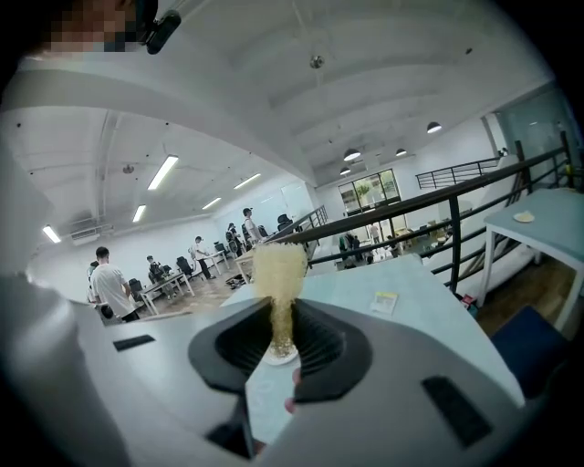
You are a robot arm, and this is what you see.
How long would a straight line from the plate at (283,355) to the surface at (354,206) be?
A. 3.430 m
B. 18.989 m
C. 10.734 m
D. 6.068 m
D
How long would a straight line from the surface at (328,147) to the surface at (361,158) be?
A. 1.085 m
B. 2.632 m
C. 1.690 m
C
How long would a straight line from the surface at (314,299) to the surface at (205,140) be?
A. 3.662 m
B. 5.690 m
A
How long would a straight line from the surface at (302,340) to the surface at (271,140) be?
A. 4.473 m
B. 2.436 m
B
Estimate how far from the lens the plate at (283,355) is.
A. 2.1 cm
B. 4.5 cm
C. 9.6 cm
C
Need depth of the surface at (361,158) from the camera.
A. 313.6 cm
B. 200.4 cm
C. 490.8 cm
C
